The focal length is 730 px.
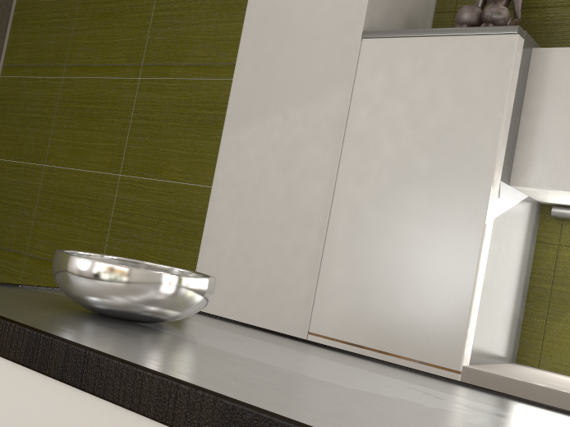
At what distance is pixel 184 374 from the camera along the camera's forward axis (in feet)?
3.10

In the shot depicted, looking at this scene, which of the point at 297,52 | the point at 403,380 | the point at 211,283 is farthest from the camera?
the point at 297,52

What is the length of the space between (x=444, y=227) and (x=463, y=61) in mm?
512

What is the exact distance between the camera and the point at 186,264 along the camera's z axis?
2735 millimetres

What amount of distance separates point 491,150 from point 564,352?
74 centimetres

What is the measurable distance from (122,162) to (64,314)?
181 centimetres

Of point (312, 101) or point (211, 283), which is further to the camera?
point (312, 101)

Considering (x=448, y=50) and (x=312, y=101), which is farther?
(x=312, y=101)

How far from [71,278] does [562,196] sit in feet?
5.06

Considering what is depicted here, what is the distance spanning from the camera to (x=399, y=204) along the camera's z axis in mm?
2255

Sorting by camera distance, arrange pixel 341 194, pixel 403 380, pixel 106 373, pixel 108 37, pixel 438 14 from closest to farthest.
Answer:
pixel 106 373 → pixel 403 380 → pixel 341 194 → pixel 438 14 → pixel 108 37

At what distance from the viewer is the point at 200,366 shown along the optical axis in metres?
1.03

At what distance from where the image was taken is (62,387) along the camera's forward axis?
1.00m

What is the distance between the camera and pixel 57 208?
3.24 m

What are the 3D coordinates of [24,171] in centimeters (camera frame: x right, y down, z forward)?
(-122, -20, 343)

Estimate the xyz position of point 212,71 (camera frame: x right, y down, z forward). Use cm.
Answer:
(-28, -55, 281)

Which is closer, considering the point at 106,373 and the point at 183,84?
the point at 106,373

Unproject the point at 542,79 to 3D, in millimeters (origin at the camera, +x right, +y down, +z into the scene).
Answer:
(777, -405, 2186)

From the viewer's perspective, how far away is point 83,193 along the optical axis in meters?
3.15

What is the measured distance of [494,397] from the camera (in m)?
1.25

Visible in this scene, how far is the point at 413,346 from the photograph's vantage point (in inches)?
85.0

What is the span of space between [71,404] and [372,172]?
1.52 metres

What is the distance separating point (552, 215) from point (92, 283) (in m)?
1.66
